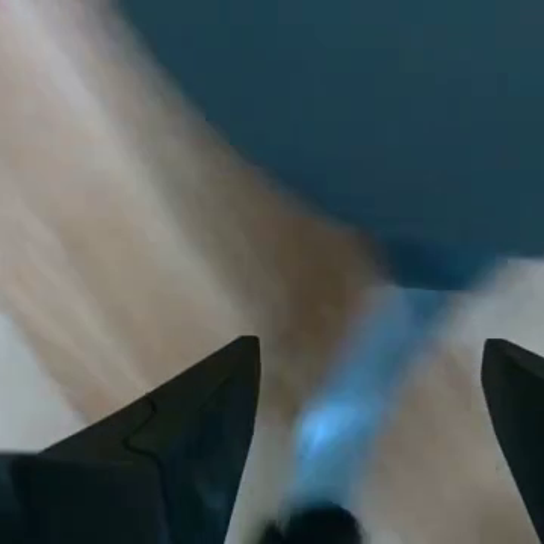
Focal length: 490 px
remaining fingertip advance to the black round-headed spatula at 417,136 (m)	0.017
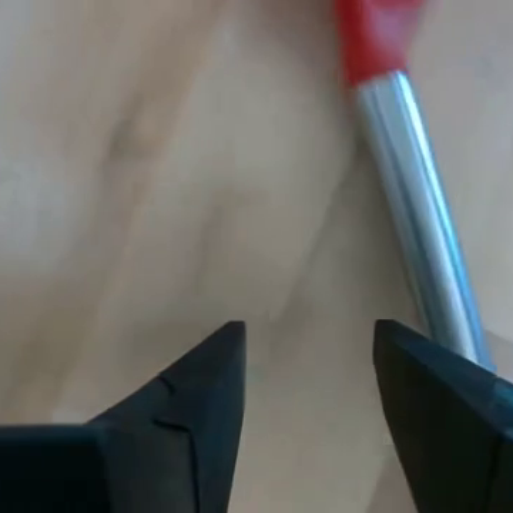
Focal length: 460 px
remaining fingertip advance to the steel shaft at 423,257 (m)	0.014
